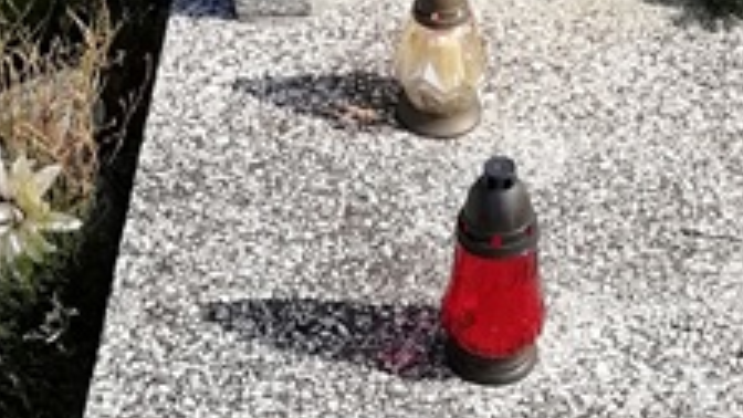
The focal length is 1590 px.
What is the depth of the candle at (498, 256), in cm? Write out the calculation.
Edges: (493, 156), (493, 385)
Physical size ≈ 20.5 cm
Size in the image = 385 - 156 = 229 px
Depth = focal length * physical size / size in the image = 1590 * 20.5 / 229 = 142.3 cm
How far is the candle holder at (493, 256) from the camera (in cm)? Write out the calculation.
Edges: (512, 159), (472, 383)
Physical size ≈ 20.3 cm
Size in the image = sqrt((512 - 472)^2 + (383 - 159)^2) = 228 px
Depth = focal length * physical size / size in the image = 1590 * 20.3 / 228 = 141.6 cm
